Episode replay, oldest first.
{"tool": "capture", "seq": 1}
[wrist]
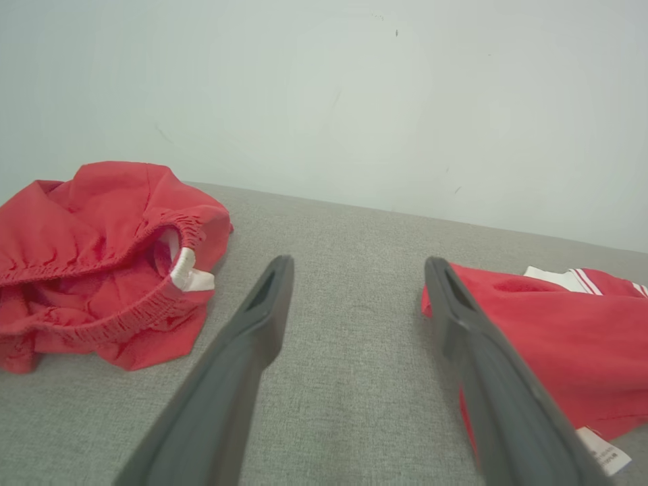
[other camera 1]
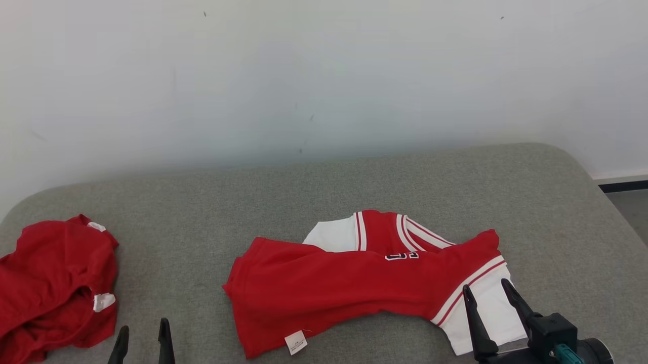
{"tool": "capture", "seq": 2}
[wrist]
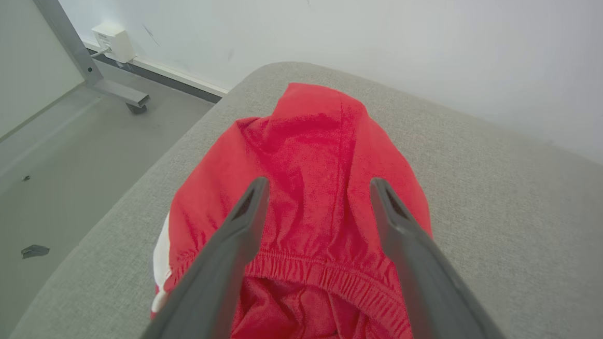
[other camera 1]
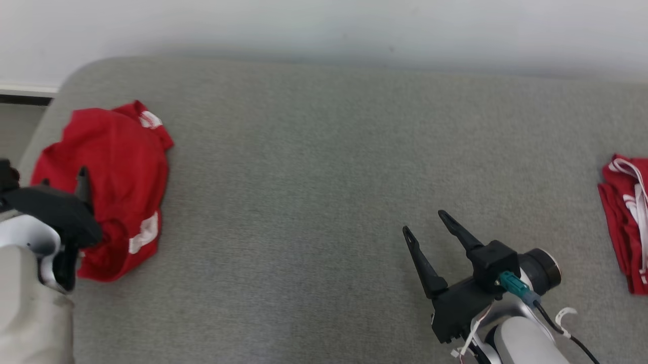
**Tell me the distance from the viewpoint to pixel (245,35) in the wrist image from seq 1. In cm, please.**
55.8 centimetres

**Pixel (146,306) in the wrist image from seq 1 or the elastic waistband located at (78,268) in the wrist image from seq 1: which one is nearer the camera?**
Pixel (146,306) in the wrist image from seq 1

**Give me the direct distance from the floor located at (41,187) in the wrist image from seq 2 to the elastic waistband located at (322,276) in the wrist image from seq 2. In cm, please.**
80.3 centimetres

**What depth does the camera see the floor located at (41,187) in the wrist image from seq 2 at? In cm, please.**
61.1 centimetres

